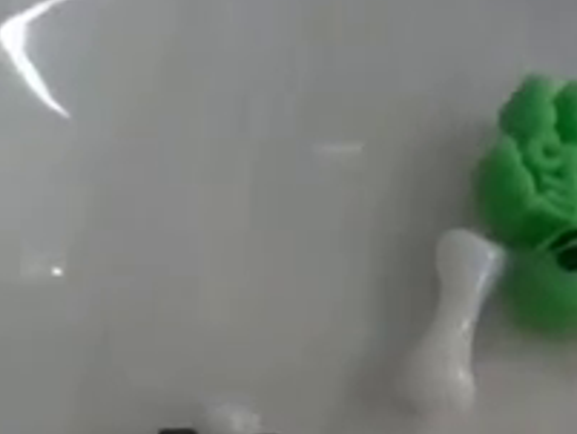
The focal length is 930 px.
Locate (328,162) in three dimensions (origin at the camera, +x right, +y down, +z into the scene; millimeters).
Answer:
(5, -7, 133)

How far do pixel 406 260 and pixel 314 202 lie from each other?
1.4 centimetres

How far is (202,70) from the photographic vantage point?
0.445ft

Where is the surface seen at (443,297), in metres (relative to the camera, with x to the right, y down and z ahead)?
(0.020, 0.011, 0.125)

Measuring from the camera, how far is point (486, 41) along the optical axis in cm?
14.9

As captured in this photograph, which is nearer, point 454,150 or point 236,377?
point 236,377

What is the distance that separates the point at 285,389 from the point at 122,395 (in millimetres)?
21

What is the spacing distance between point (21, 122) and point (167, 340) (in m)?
0.037

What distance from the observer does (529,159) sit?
13.0cm

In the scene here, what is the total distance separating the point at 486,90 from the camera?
0.145 metres

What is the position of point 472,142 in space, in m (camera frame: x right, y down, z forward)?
(0.025, -0.010, 0.140)

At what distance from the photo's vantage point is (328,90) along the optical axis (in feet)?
0.456

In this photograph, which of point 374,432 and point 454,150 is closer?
point 374,432

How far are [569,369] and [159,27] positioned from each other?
0.074 metres

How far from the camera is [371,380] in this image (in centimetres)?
12.0

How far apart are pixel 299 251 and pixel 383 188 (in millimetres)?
16

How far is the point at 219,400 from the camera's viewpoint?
0.374 ft

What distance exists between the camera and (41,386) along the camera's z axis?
0.359ft

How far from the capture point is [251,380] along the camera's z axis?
116 millimetres

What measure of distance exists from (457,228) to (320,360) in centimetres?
2.8
